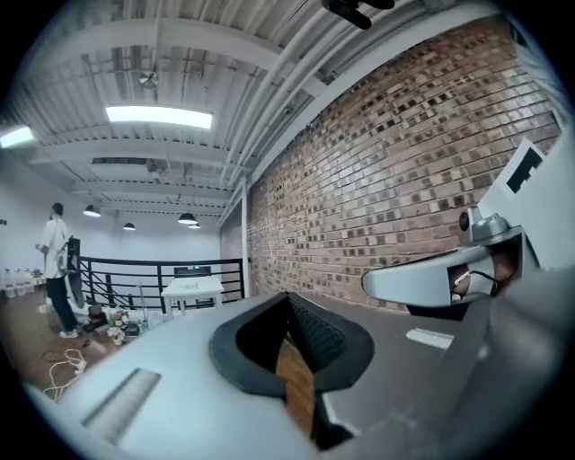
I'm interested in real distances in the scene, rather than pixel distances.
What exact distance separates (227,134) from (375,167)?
7.421 ft

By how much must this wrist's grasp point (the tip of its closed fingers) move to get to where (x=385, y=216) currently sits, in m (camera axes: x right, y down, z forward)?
(0.531, -0.113, 0.542)

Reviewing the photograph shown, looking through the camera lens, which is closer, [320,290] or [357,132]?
[357,132]

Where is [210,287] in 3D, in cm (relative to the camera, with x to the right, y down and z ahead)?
(-79.7, 63.3, 122.9)

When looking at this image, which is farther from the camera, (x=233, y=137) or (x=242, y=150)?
(x=242, y=150)

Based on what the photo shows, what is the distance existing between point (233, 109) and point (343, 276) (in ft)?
7.69

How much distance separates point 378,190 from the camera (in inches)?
27.03

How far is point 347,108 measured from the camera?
81.8 centimetres

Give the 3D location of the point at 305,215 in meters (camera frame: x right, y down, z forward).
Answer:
(0.158, -0.109, 1.231)

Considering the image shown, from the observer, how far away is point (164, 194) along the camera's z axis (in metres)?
2.95

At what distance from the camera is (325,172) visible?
1.03 meters

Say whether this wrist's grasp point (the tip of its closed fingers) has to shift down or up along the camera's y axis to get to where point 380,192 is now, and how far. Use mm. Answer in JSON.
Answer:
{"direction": "up", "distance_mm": 250}

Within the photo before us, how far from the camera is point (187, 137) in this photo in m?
1.73

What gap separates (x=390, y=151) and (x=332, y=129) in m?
0.55

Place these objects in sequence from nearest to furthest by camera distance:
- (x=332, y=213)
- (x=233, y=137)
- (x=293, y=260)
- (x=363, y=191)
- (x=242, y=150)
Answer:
(x=363, y=191) < (x=332, y=213) < (x=293, y=260) < (x=233, y=137) < (x=242, y=150)

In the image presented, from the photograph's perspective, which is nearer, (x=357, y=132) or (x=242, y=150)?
(x=357, y=132)

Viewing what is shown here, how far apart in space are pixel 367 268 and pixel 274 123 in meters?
2.26

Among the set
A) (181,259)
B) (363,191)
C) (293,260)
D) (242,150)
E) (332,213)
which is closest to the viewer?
(363,191)

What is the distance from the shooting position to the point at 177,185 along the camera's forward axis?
3.15 meters

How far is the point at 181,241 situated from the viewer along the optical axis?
5270 millimetres

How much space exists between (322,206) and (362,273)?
0.57 metres

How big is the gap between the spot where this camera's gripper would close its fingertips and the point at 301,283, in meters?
1.23

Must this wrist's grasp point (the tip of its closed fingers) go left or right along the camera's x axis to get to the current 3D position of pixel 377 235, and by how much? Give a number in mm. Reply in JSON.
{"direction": "right", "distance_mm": 501}

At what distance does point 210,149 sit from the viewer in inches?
81.84

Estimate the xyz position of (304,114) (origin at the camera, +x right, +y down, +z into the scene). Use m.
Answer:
(0.181, -1.252, 1.252)

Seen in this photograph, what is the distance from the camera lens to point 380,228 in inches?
26.64

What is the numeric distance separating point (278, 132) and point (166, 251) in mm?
6538
